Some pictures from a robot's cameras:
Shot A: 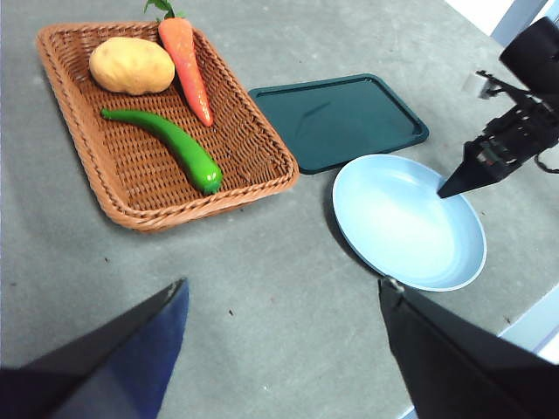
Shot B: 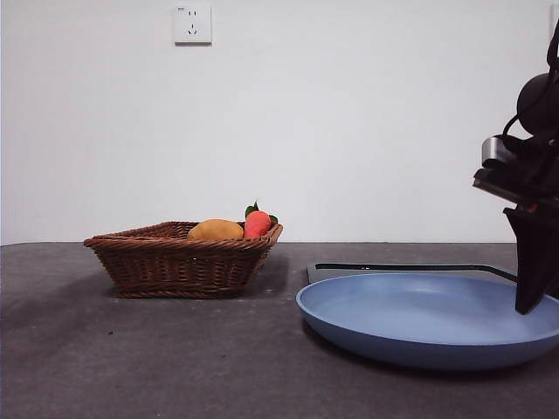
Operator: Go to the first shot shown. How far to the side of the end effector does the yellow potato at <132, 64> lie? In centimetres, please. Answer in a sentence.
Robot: That's 17.1 cm to the left.
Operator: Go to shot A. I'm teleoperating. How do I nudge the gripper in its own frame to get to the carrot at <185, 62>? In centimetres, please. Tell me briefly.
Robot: 12.1 cm to the left, 7.1 cm up and 39.7 cm forward.
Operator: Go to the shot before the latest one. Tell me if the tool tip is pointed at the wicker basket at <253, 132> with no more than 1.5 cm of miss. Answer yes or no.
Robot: no
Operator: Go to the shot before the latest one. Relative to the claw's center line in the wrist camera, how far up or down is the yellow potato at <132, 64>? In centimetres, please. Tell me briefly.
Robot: Target offset 6.8 cm up.
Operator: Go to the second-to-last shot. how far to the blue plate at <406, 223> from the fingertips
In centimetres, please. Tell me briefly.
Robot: 39.9 cm in a straight line.
